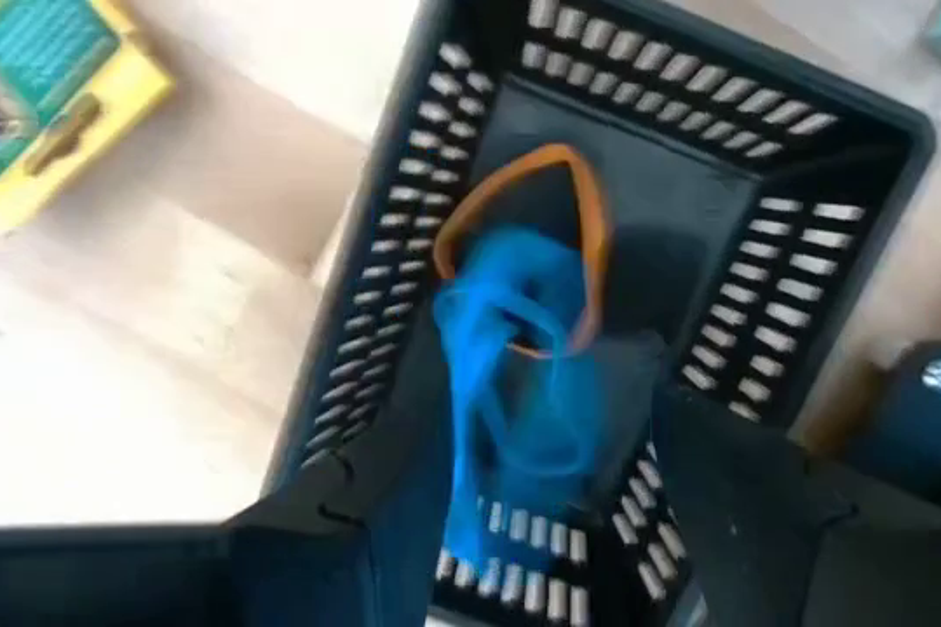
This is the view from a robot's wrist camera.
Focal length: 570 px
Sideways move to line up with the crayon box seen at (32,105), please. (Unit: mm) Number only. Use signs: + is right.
-151
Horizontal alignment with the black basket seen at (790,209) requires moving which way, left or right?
right
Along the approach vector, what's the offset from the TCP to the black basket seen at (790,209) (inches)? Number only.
2.3
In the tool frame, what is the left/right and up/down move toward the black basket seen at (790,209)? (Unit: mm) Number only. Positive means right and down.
[66, -27]
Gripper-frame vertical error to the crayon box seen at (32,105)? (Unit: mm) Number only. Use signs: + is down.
-54
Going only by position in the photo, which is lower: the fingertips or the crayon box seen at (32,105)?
the fingertips
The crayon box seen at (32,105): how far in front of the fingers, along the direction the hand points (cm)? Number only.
8.0
